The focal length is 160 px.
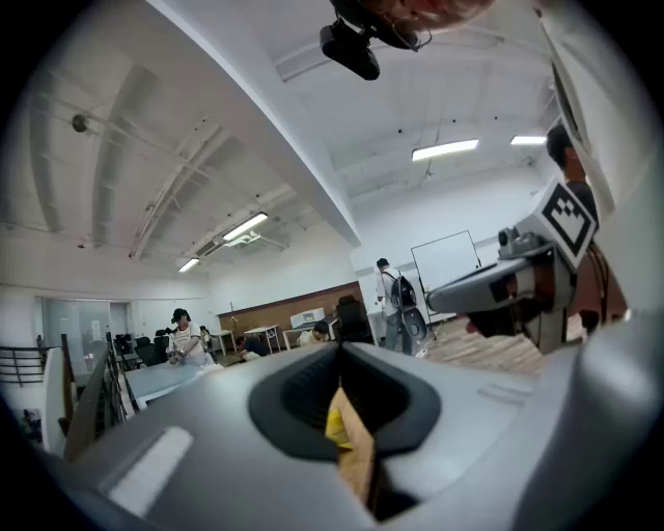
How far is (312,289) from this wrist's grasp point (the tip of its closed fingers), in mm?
3732

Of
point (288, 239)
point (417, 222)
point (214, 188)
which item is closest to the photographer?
point (214, 188)

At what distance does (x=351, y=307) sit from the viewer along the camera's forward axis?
10.513ft

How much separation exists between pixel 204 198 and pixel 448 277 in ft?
15.695

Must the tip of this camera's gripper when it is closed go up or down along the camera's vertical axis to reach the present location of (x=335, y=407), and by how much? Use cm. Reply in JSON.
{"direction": "down", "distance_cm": 58.2}

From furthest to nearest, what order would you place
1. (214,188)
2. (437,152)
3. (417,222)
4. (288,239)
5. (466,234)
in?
(288,239), (417,222), (466,234), (214,188), (437,152)

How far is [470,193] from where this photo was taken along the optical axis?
9.256 feet

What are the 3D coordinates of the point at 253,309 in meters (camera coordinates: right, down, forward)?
(-2.467, 1.336, 4.301)

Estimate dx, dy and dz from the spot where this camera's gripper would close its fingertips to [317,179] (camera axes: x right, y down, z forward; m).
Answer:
(-0.152, -0.744, 1.059)

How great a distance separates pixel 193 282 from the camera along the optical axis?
4.281 metres

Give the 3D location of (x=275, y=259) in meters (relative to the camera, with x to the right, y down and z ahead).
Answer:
(-1.653, -0.150, 4.125)

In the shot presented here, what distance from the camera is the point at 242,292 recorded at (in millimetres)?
4398

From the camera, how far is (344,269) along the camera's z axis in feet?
11.741

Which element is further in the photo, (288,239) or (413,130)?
(288,239)

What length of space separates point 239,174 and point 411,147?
9.570 feet

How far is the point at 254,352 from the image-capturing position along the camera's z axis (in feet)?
9.602

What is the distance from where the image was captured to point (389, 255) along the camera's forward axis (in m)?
3.266

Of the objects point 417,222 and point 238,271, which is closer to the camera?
point 417,222

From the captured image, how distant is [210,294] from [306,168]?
241.14 inches

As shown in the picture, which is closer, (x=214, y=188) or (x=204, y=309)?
(x=214, y=188)

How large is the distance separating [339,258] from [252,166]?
2.534m

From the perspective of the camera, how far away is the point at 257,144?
71.5 cm

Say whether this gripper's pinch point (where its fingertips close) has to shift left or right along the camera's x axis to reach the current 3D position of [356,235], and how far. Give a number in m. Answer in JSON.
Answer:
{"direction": "right", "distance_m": 0.349}

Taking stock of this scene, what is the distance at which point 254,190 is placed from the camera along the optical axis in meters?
2.554

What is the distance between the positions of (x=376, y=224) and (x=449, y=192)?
6.408ft

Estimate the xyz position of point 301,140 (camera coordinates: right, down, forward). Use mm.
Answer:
(-277, -1004, 1048)

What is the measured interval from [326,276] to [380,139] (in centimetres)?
296.0
